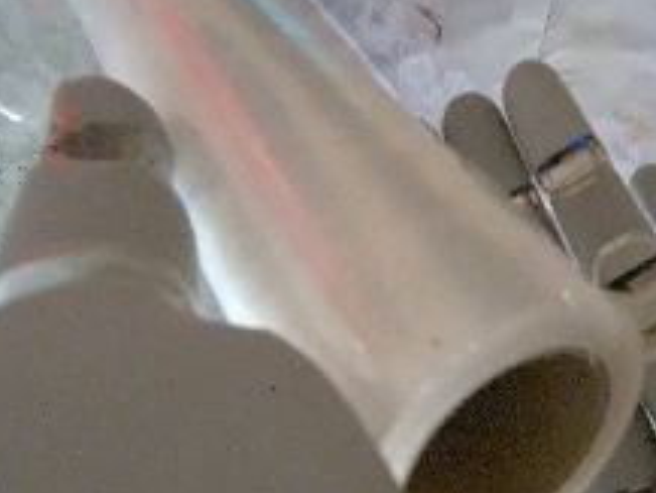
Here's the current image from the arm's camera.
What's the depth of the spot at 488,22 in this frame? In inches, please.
The camera is 26.5 inches from the spot at 488,22.
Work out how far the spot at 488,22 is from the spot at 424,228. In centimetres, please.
approx 63.7 centimetres
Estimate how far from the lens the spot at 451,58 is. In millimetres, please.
It's about 716 millimetres away.
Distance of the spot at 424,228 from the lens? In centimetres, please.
Estimated at 8.7 centimetres.
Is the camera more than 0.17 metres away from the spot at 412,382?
No.
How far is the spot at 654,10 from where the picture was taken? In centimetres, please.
Close to 51.9 centimetres.
